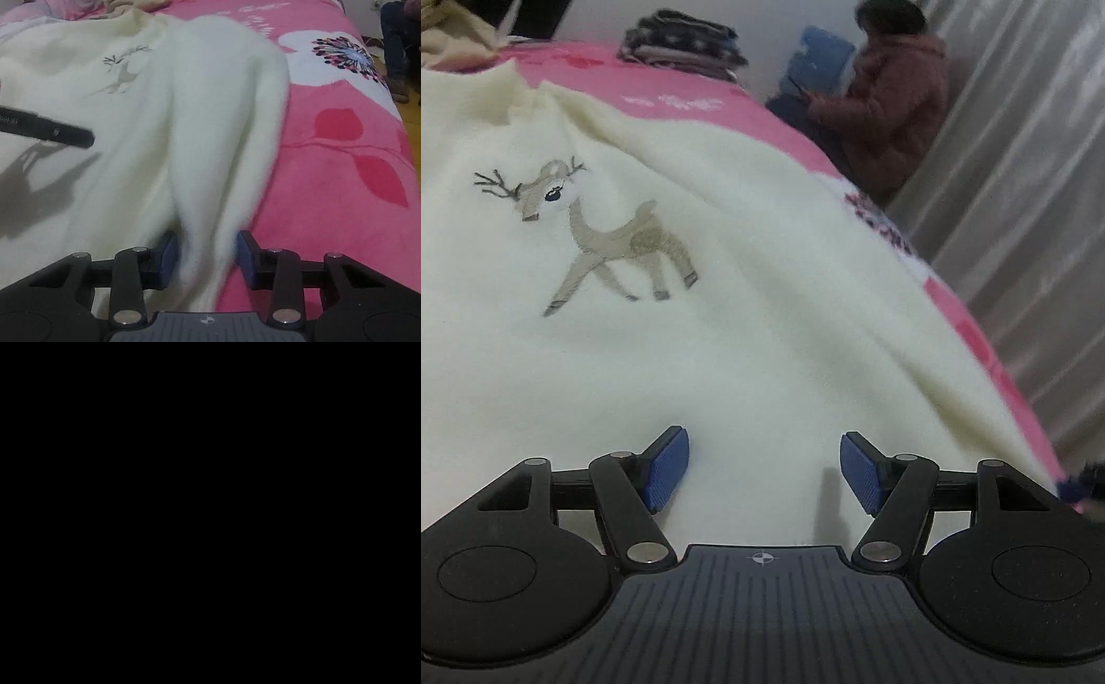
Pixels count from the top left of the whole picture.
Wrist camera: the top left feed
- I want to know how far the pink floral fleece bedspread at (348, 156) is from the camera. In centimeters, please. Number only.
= 20.3
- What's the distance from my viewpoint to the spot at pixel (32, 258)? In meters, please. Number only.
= 0.184
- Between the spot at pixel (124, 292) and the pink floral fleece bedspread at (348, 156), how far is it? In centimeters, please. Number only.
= 19.7
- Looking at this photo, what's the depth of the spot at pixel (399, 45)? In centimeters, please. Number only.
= 95.1
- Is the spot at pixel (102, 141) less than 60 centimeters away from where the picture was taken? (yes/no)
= yes
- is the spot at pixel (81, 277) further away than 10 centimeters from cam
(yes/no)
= no
